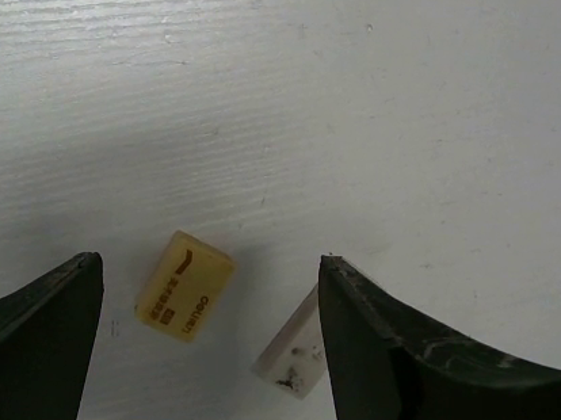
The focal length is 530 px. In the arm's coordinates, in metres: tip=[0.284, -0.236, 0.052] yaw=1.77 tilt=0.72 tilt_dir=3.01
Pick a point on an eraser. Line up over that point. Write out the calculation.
Eraser: at (187, 283)
Where the gripper would land: (187, 239)
Gap right in the picture ≈ 0.000 m
Gap up in the picture ≈ -0.015 m
Picture right, in the arm's axes = (cos(yaw), sin(yaw)) = (cos(1.77), sin(1.77)) = (-0.198, 0.980)
Picture up, in the arm's axes = (-sin(yaw), cos(yaw)) = (-0.980, -0.198)
Move = gap right * picture right + gap up * picture up = 0.000 * (-0.198, 0.980) + (-0.015) * (-0.980, -0.198) = (0.015, 0.003) m
New position = tip + move = (0.284, -0.236) + (0.015, 0.003) = (0.299, -0.233) m
Distance to move = sqrt(0.015^2 + 0.003^2) = 0.015 m
Lined up before the move (within 0.02 m)? 0.015 < 0.02, so yes
